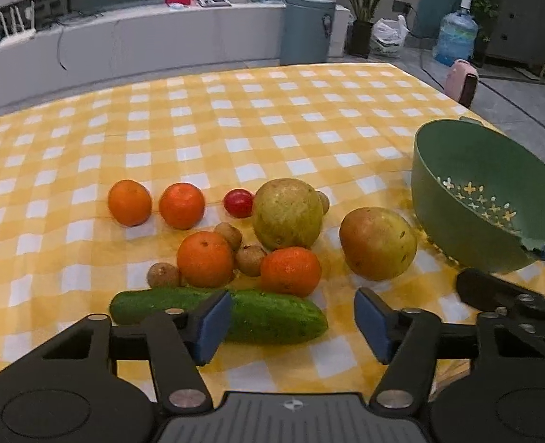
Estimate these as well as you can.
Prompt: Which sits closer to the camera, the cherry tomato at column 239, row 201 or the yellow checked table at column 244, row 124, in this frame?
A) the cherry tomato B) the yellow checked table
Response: A) the cherry tomato

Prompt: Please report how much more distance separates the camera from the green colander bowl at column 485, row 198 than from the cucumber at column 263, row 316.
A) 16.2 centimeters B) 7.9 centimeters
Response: A) 16.2 centimeters

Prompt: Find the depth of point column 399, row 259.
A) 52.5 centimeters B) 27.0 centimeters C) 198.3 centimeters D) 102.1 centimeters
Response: B) 27.0 centimeters

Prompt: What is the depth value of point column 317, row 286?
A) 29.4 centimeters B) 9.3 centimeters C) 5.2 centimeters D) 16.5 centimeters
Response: A) 29.4 centimeters

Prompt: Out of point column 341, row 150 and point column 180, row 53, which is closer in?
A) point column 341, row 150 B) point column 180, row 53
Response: A) point column 341, row 150

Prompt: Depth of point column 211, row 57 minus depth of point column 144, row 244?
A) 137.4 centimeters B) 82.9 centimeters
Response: A) 137.4 centimeters

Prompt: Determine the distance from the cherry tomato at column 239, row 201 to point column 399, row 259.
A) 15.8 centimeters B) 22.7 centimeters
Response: A) 15.8 centimeters

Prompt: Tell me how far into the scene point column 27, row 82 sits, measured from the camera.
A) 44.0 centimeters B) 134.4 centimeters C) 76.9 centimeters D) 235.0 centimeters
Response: B) 134.4 centimeters

